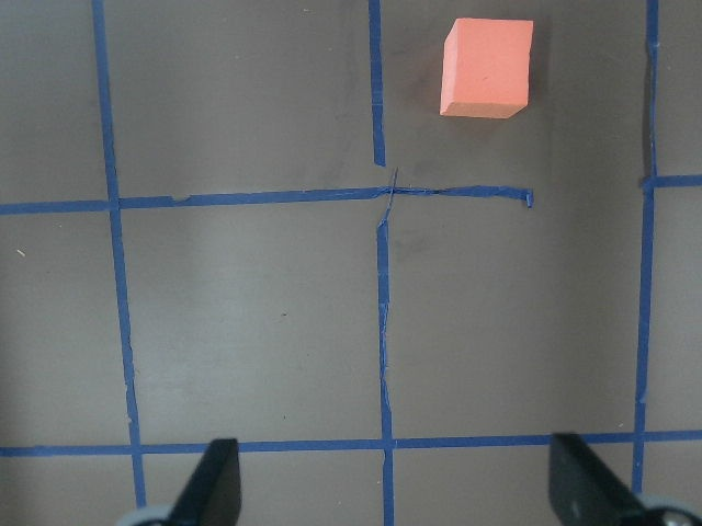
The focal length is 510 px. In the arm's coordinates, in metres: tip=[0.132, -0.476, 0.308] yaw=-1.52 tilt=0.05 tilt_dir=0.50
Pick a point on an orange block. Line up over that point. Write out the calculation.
Orange block: pixel (486, 52)
Going straight down, the gripper lands at: (376, 306)
Gap right in the image ≈ 0.086 m
Gap up in the image ≈ 0.204 m
Image right, in the arm's axes = (cos(yaw), sin(yaw)) = (cos(-1.52), sin(-1.52)) = (0.051, -0.999)
Image up, in the arm's axes = (-sin(yaw), cos(yaw)) = (0.999, 0.051)
Move = gap right × image right + gap up × image up = 0.086 × (0.051, -0.999) + 0.204 × (0.999, 0.051) = (0.208, -0.076) m
Target = tip + move = (0.132, -0.476) + (0.208, -0.076) = (0.340, -0.552) m
Length of the move = √(0.208² + (-0.076)²) = 0.221 m
Already lined up (within 0.02 m)? 0.221 ≥ 0.02, so no
